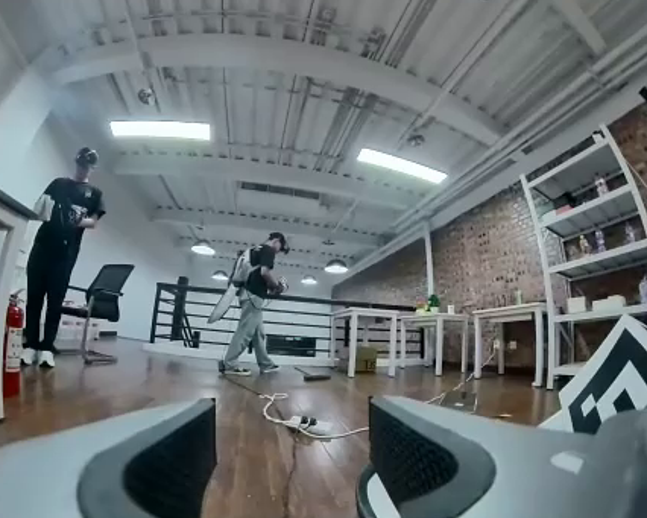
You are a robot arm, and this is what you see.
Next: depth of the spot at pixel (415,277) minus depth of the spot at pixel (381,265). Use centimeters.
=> -134 centimetres.
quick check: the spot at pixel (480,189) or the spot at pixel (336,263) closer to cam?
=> The spot at pixel (480,189).
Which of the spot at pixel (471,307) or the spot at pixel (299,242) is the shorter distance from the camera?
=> The spot at pixel (471,307).
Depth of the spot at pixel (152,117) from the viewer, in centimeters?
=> 234 centimetres.
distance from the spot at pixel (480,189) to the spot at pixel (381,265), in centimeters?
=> 304 centimetres.
